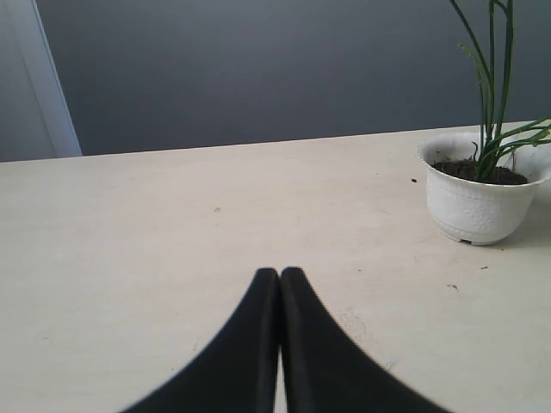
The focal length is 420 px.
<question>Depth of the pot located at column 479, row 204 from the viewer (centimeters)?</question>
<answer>42.1 centimeters.</answer>
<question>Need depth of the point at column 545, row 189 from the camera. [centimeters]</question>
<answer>54.2 centimeters.</answer>
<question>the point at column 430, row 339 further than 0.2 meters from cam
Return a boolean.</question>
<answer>True</answer>
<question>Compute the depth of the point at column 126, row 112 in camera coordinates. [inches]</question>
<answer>38.4 inches.</answer>
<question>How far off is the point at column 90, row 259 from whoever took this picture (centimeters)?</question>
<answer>46.2 centimeters.</answer>
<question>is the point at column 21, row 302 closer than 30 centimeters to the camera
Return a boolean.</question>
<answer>False</answer>
